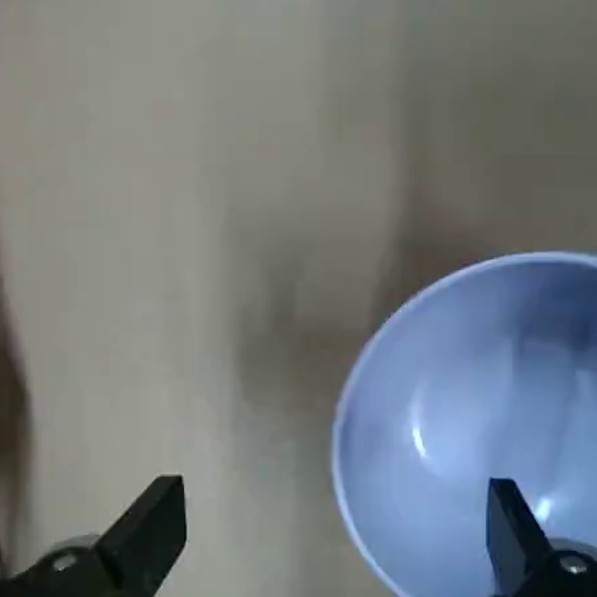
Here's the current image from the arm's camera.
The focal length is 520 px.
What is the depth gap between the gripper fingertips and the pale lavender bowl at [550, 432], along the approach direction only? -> 6.3 cm.
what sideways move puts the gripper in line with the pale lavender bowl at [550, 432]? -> Right 8.5 cm.
